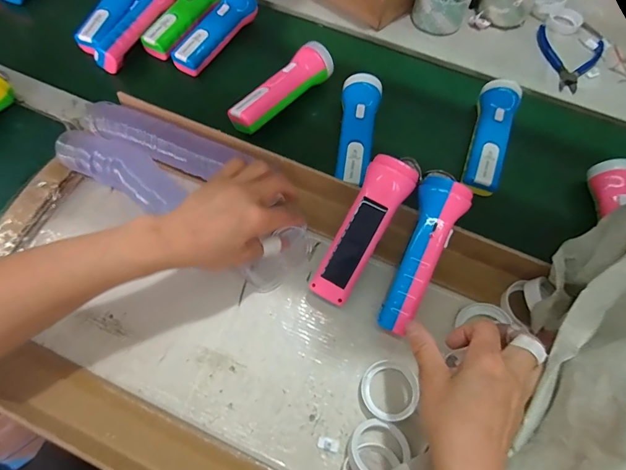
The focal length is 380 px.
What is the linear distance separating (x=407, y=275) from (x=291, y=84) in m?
0.304

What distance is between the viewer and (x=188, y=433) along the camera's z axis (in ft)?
1.181

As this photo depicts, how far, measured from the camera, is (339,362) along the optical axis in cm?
38.6

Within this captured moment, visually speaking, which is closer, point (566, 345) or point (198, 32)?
point (566, 345)

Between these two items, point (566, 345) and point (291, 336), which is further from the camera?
point (291, 336)

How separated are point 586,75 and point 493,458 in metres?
0.609

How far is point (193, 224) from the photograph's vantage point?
32.3 centimetres

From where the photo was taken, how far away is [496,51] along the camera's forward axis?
2.047 feet

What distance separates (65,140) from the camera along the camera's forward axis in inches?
17.48

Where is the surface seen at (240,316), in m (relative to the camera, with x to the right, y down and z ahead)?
(-0.077, 0.087, 0.404)

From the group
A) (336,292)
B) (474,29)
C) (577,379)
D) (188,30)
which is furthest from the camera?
(474,29)

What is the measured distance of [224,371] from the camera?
382mm

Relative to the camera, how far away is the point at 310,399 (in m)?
0.372

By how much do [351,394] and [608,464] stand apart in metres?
0.205

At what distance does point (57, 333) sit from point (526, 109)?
0.655m

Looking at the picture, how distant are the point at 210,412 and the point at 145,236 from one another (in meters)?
0.183

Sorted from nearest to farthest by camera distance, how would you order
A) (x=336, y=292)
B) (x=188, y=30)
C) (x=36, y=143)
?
(x=336, y=292)
(x=36, y=143)
(x=188, y=30)

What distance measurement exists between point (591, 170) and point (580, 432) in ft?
1.172

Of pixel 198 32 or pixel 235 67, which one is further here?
pixel 235 67

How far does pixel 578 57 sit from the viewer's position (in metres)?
0.610

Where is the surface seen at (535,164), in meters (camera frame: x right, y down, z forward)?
(0.301, -0.095, 0.512)

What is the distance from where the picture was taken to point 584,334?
0.285 m

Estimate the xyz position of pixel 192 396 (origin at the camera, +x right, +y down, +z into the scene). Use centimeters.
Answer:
(-11.8, 15.9, 37.2)
